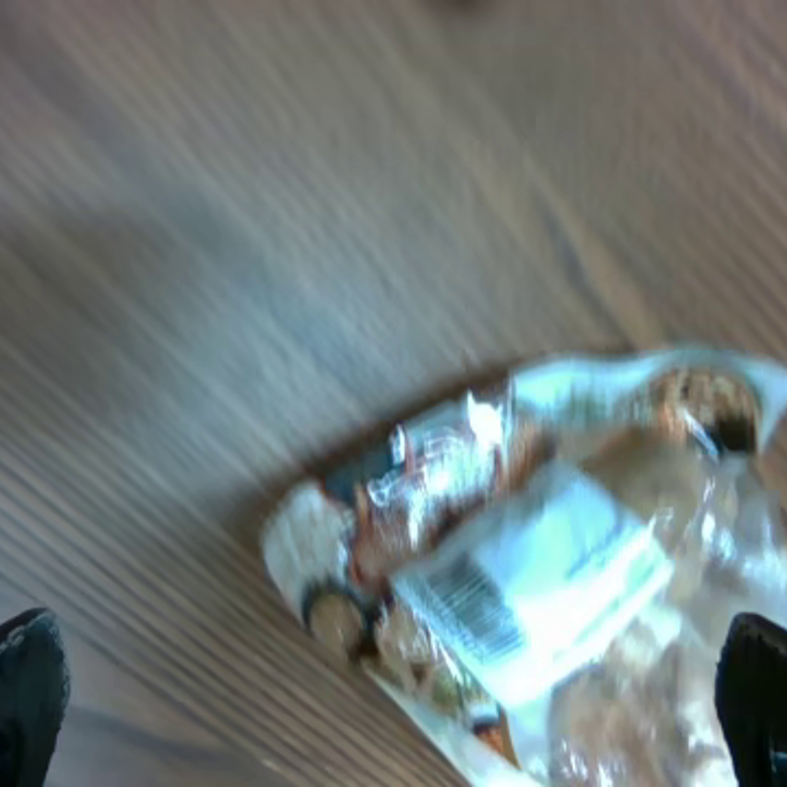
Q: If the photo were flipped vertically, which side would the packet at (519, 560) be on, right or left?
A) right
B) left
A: A
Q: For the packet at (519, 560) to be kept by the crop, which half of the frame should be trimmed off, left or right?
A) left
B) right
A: A
